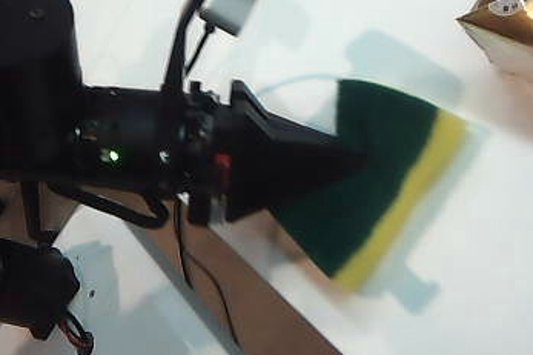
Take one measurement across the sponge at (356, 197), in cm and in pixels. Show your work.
Actual size ~ 10.7 cm
Edge pixels: (318, 268), (411, 95)
Size in pixels = sqrt((411 - 318)**2 + (268 - 95)**2) = 196 px
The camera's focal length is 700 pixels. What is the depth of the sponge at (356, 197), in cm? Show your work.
Distance = focal length * actual size / size in pixels = 700 * 10.7 / 196 = 38.2 cm
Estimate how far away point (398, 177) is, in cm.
36.9
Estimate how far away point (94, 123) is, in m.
0.36
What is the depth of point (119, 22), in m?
0.64
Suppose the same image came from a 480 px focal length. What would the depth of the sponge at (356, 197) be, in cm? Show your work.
Distance = focal length * actual size / size in pixels = 480 * 10.7 / 196 = 26.2 cm
